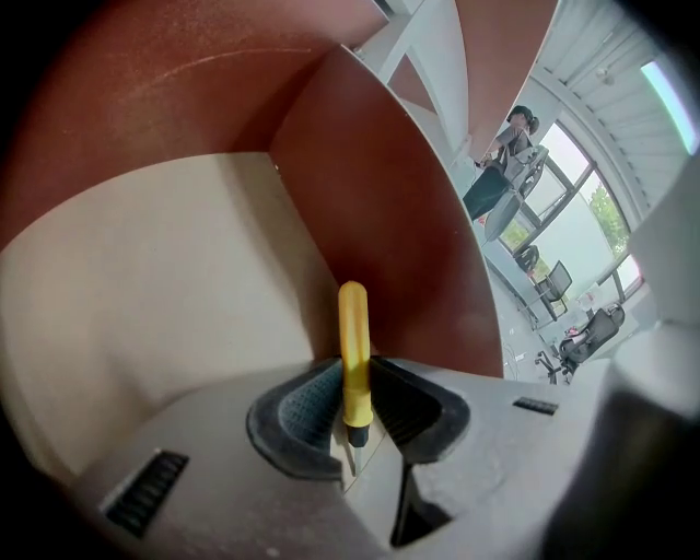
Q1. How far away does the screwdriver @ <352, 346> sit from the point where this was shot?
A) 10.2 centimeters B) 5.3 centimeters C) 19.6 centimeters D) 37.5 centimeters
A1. A) 10.2 centimeters

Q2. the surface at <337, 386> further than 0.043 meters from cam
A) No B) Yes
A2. B) Yes

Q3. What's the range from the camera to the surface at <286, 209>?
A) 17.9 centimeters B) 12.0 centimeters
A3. B) 12.0 centimeters

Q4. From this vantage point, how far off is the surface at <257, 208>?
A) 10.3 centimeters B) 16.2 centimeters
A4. A) 10.3 centimeters

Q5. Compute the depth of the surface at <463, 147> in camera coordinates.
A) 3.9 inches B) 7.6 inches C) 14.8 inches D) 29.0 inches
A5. C) 14.8 inches

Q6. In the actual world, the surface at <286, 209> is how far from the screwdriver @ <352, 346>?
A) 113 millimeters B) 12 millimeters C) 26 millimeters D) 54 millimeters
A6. A) 113 millimeters

